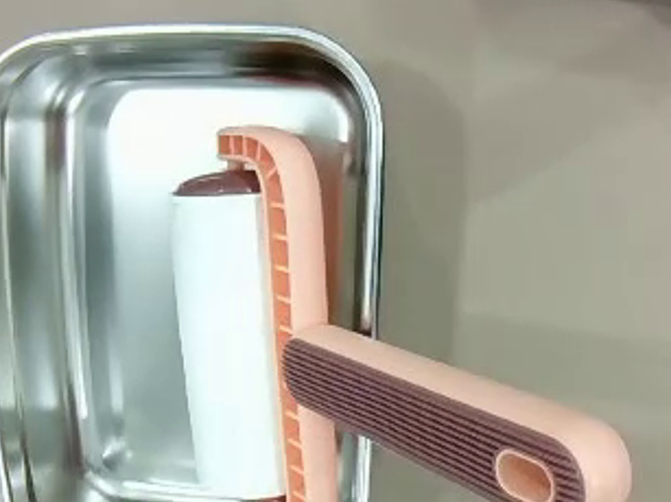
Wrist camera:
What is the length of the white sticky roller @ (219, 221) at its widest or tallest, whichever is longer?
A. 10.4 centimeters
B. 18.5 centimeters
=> A
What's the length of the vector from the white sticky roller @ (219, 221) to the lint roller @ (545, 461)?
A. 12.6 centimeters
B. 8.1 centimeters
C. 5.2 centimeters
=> A
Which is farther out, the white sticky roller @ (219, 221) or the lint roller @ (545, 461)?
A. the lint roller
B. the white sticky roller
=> B
